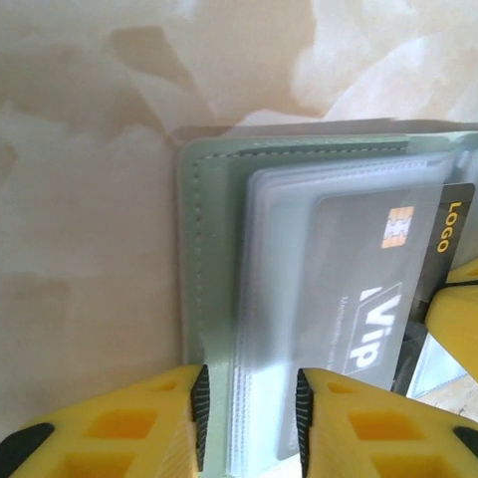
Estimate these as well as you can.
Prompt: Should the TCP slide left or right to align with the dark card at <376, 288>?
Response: right

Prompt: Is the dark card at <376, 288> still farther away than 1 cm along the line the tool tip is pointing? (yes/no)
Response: yes

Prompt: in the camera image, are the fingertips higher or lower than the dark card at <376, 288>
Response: lower

